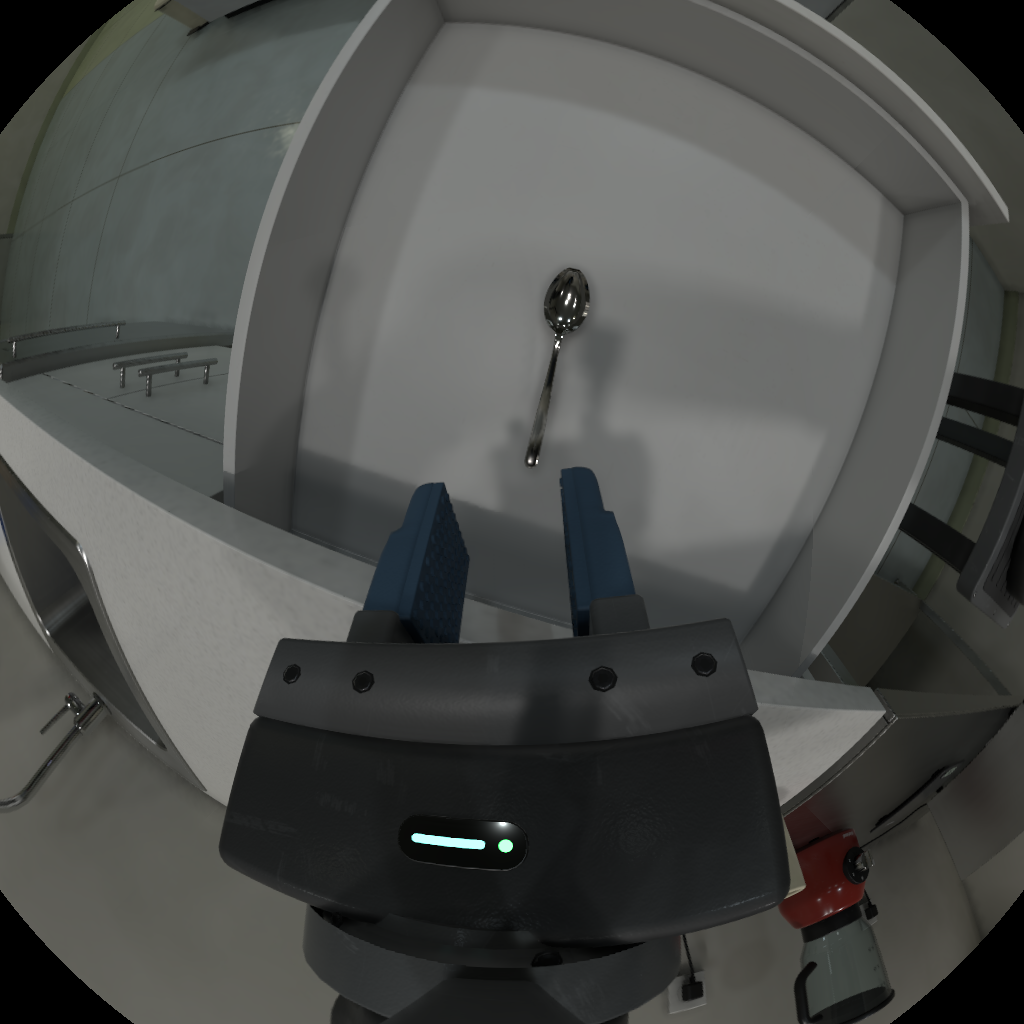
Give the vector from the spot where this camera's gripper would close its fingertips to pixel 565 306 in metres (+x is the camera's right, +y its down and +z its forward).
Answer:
(0.035, -0.136, 0.091)

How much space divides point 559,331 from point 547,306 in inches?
0.74

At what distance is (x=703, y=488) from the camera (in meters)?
0.263

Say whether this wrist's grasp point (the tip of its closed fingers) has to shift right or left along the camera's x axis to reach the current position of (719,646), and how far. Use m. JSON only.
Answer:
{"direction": "right", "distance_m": 0.037}

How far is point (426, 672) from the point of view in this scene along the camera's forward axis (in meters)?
0.064

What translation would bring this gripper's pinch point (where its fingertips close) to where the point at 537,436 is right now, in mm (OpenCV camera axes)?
(18, -54, 126)

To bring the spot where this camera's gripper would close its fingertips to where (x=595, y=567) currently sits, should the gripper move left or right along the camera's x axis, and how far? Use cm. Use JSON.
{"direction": "right", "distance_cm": 1.9}

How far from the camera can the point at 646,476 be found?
26.4 cm

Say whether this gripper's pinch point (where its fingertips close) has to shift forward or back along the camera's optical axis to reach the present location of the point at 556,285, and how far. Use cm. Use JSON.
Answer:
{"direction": "forward", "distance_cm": 8.3}

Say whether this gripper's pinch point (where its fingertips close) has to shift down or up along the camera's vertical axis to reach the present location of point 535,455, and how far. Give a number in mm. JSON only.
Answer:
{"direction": "up", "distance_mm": 41}

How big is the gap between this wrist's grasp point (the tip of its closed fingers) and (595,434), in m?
0.148

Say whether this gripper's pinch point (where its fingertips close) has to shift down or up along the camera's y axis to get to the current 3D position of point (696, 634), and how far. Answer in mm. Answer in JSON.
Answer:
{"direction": "down", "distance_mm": 20}

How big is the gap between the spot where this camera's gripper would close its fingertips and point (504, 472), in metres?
0.145

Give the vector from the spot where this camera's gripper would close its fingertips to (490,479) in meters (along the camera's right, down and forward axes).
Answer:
(-0.015, -0.026, 0.144)

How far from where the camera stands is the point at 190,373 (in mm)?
515

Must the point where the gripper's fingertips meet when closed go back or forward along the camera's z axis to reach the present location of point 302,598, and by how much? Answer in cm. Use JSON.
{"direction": "forward", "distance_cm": 2.3}

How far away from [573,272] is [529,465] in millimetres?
135

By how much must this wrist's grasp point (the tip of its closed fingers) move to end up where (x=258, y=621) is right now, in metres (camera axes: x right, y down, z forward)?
(-0.133, 0.055, 0.034)

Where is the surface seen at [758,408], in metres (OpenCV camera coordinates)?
(0.181, -0.076, 0.235)
